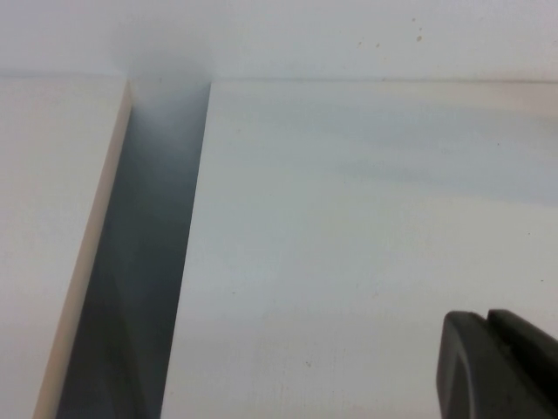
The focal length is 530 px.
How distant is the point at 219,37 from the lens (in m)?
0.53

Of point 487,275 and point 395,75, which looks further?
point 395,75

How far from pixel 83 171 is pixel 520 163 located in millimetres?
378

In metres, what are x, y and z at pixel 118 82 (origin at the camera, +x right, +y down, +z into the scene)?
(-0.164, -0.145, 0.556)

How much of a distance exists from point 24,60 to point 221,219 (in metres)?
0.31

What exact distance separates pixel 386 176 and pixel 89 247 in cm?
24.5

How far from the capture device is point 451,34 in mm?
544

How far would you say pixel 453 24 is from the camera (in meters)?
0.54

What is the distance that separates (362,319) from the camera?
333 millimetres

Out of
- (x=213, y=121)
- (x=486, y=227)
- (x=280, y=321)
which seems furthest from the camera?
(x=213, y=121)

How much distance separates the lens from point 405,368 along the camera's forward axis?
1.011 feet

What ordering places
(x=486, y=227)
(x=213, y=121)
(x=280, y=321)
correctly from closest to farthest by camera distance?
1. (x=280, y=321)
2. (x=486, y=227)
3. (x=213, y=121)

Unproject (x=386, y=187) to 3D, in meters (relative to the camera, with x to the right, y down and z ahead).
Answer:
(0.091, -0.028, 0.436)

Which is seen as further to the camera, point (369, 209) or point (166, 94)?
point (166, 94)

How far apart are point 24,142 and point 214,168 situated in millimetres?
173

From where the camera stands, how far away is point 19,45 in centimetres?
53.3

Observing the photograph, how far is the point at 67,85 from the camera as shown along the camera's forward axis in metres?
0.55

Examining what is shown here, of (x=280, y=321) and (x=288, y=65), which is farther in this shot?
(x=288, y=65)

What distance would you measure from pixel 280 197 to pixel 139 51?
240 millimetres

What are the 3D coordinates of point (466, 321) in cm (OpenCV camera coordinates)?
(3.7, 2.0, 10.4)

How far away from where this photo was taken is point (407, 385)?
30.1 centimetres

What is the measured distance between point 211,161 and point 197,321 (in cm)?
16.9

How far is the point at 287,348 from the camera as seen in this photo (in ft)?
1.03
